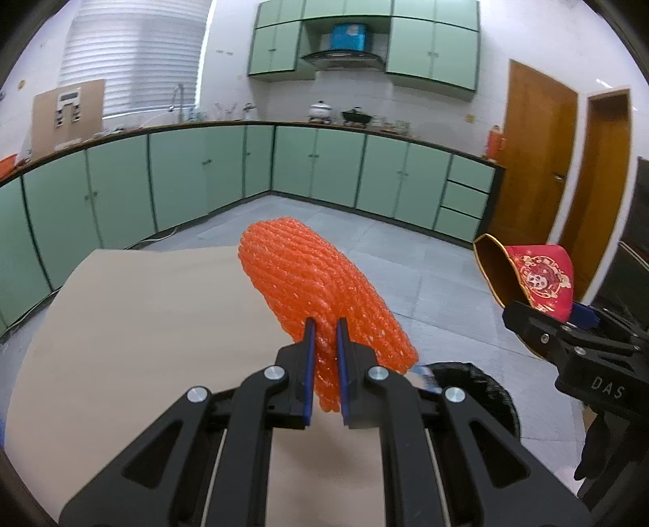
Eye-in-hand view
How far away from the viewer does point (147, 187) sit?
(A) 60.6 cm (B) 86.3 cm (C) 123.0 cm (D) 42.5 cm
C
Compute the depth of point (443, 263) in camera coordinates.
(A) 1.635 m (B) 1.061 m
A
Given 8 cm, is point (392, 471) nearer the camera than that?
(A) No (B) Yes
B
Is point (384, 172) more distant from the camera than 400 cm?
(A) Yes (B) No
B
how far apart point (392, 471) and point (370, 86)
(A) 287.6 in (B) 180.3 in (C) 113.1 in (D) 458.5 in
C
